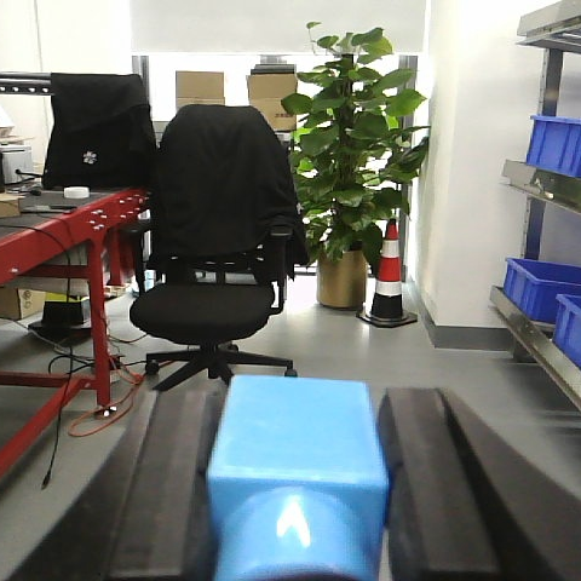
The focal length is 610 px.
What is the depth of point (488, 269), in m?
2.661
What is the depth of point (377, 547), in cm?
8.9
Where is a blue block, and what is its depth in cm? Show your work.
Position in the image: (297, 460)
Opposite edges: (207, 478), (387, 478)
Apparent span = 387 - 207 = 180 px
Actual span ≈ 2.5 cm
Depth = focal length * actual span / apparent span = 610 * 2.5 / 180 = 8.5 cm
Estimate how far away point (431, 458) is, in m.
0.089
